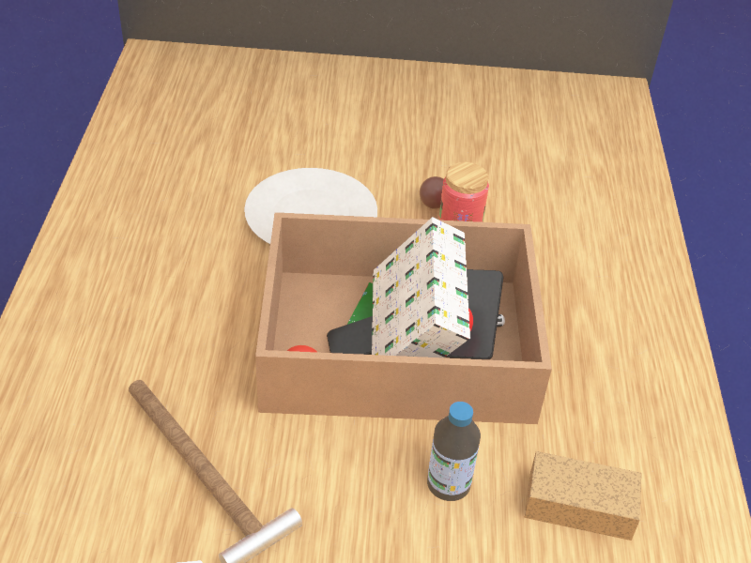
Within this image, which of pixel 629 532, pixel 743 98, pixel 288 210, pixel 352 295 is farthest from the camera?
pixel 743 98

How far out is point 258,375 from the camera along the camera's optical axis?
4.578 feet

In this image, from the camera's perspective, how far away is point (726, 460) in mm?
1431

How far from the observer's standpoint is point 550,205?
1.821 metres

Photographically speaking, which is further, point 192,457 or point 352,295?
point 352,295

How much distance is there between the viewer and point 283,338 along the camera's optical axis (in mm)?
1552

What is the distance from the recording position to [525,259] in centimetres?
155.8

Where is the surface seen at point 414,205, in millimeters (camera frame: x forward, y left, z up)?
(1802, -69, 135)

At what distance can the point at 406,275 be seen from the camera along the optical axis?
147.9 cm

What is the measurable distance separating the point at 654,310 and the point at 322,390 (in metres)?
0.580

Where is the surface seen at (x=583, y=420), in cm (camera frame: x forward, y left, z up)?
(146.9, -30.0, -20.1)

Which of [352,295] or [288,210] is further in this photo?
[288,210]

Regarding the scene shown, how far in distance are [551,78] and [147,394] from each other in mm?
1134

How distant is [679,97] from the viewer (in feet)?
10.919

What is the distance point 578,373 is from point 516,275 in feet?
0.639

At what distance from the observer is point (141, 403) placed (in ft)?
4.687

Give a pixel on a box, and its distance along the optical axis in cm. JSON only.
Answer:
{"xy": [422, 295], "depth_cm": 141.6}

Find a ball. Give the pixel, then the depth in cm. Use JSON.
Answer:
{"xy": [432, 191], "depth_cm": 175.7}

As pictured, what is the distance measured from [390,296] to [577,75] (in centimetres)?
88.1
